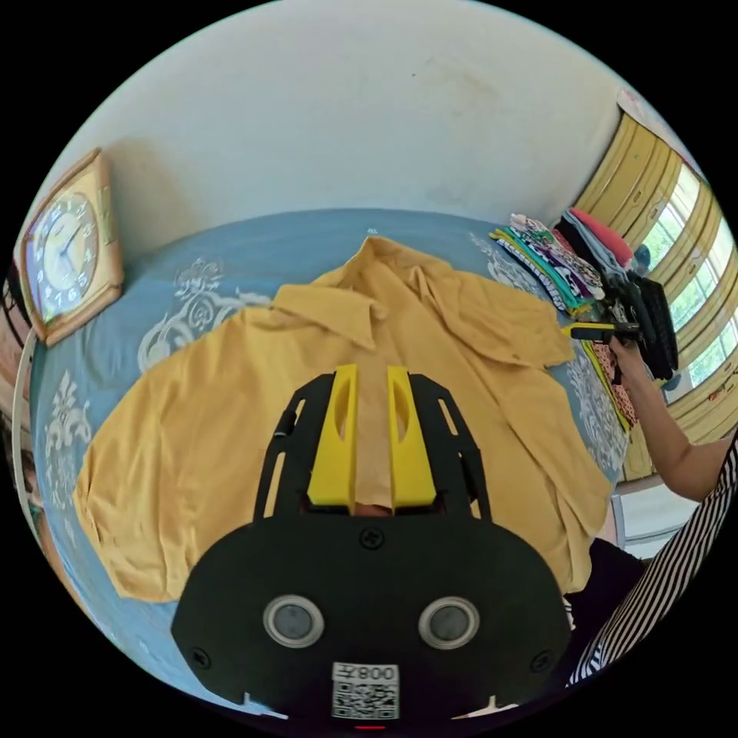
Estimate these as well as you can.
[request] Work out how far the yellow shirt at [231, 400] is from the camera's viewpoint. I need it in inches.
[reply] 9.2
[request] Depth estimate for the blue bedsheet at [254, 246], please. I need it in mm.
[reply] 380
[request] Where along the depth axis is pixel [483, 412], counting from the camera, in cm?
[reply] 30.6
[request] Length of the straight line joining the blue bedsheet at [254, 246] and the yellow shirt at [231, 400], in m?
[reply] 0.353
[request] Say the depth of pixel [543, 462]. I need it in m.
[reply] 0.284
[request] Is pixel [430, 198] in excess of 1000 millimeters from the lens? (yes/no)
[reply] No
